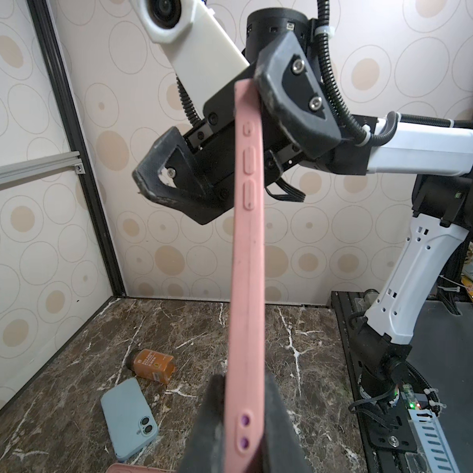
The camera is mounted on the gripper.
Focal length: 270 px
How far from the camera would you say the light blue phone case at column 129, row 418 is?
50.4 centimeters

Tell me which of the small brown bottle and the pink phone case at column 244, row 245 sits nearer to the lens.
The pink phone case

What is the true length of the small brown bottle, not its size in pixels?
10.2 centimeters

